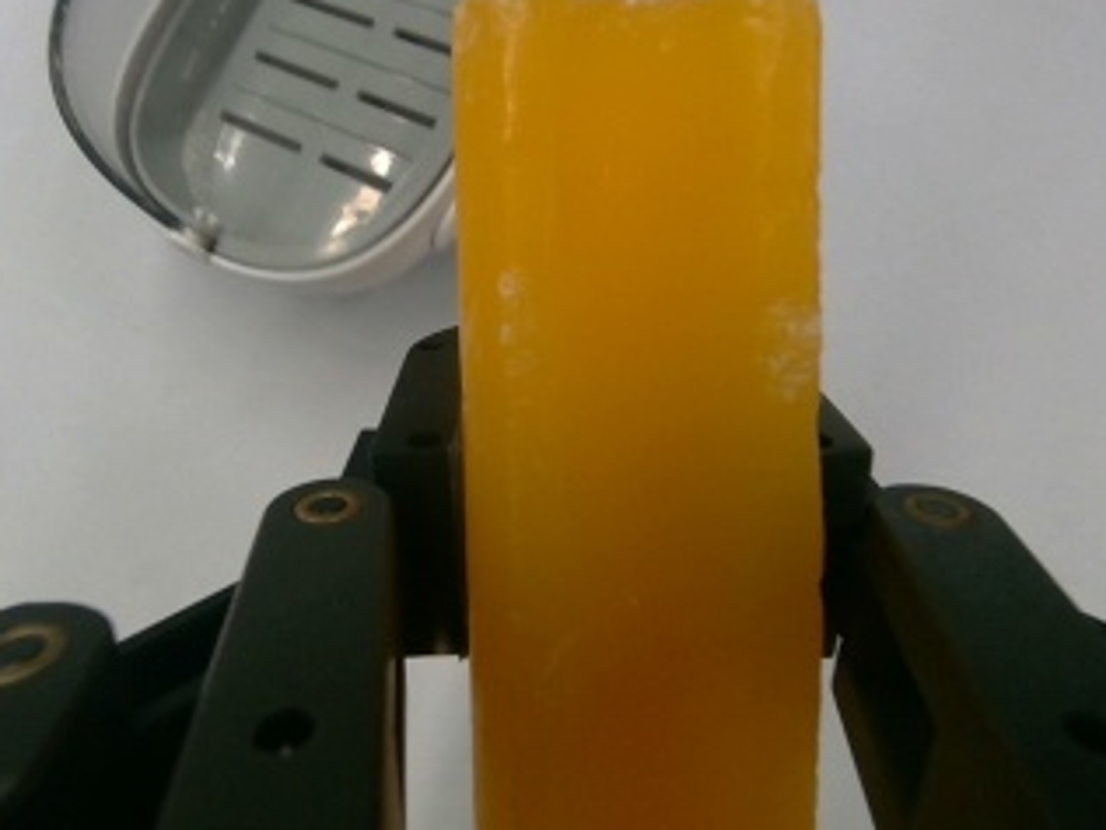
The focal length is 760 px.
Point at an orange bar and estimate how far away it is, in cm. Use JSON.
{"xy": [638, 96], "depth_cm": 6.9}
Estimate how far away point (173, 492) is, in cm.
19.8
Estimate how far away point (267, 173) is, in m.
0.16
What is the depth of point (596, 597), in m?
0.07
